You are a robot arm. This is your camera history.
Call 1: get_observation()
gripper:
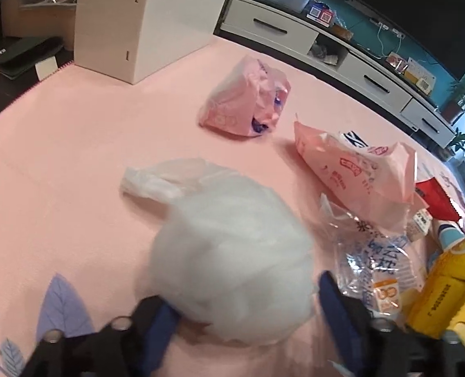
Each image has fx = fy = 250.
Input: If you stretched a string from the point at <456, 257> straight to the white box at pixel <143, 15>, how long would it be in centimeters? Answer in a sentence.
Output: The distance separating the point at <456, 257> and the white box at pixel <143, 15> is roughly 30 centimetres.
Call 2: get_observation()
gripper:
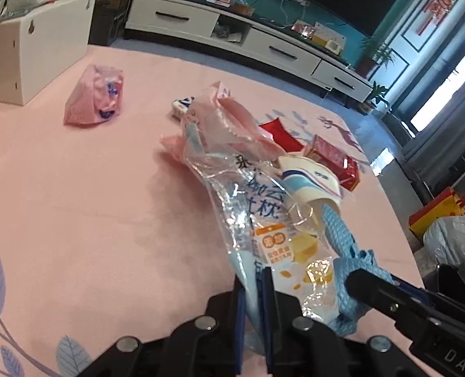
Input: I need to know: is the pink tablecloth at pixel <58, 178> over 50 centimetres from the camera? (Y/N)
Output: N
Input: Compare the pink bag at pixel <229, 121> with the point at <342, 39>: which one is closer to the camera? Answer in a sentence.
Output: Looking at the pink bag at pixel <229, 121> and the point at <342, 39>, the camera sits closer to the pink bag at pixel <229, 121>.
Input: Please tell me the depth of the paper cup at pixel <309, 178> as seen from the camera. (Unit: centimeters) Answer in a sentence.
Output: Relative to the camera, the paper cup at pixel <309, 178> sits at a depth of 27 centimetres.
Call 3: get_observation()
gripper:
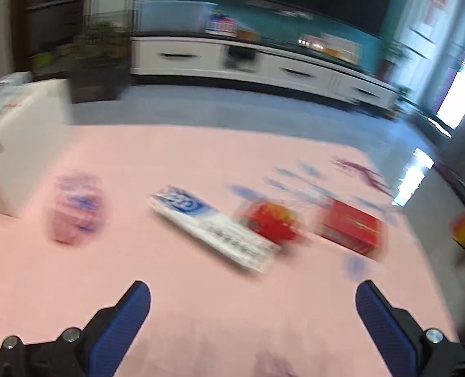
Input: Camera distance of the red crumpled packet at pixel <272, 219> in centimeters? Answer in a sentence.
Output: Looking through the camera, the red crumpled packet at pixel <272, 219> is about 25 centimetres away.
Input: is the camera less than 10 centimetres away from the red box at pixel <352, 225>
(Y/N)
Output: N
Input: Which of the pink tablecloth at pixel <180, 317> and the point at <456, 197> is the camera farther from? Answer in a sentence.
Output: Depth comparison of the pink tablecloth at pixel <180, 317> and the point at <456, 197>: the farther is the point at <456, 197>.
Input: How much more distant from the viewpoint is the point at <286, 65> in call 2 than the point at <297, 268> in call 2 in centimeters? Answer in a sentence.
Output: Depth-wise, the point at <286, 65> in call 2 exceeds the point at <297, 268> in call 2 by 164 centimetres.
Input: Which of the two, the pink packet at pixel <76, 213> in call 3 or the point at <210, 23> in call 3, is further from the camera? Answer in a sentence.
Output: From the camera's viewpoint, the farther of the pink packet at pixel <76, 213> in call 3 and the point at <210, 23> in call 3 is the point at <210, 23> in call 3.
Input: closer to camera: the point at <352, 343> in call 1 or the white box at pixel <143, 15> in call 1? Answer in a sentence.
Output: Between the point at <352, 343> in call 1 and the white box at pixel <143, 15> in call 1, the one closer to the camera is the point at <352, 343> in call 1.
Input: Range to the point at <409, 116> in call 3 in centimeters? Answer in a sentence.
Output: The estimated depth of the point at <409, 116> in call 3 from the camera is 219 centimetres.
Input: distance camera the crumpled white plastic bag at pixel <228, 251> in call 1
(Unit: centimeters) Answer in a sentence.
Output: The crumpled white plastic bag at pixel <228, 251> in call 1 appears at a camera distance of 8 centimetres.
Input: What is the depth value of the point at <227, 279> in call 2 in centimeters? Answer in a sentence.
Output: Along the camera's viewing axis, the point at <227, 279> in call 2 is 20 centimetres out.
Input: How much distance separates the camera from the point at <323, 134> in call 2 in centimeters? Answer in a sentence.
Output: The z-distance from the camera to the point at <323, 134> in call 2 is 46 centimetres.
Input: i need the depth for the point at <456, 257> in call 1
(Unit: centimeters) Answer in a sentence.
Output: The estimated depth of the point at <456, 257> in call 1 from the camera is 10 centimetres.
